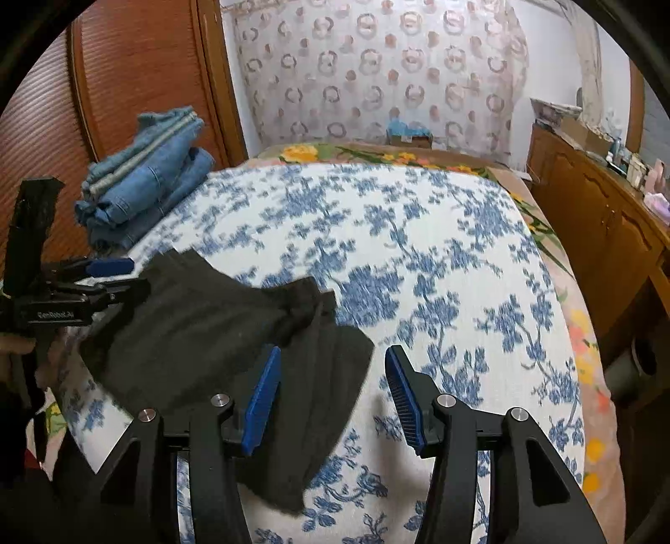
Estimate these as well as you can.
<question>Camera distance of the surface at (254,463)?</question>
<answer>11.3 centimetres</answer>
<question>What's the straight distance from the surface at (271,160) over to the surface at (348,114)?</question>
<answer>99.6 centimetres</answer>
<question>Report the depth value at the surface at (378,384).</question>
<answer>15.4 centimetres</answer>
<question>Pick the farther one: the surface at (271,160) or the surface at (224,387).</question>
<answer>the surface at (271,160)</answer>
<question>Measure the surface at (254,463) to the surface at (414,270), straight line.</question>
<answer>19.0 centimetres</answer>
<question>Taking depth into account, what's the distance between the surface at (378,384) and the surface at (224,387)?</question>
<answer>9.7 centimetres</answer>
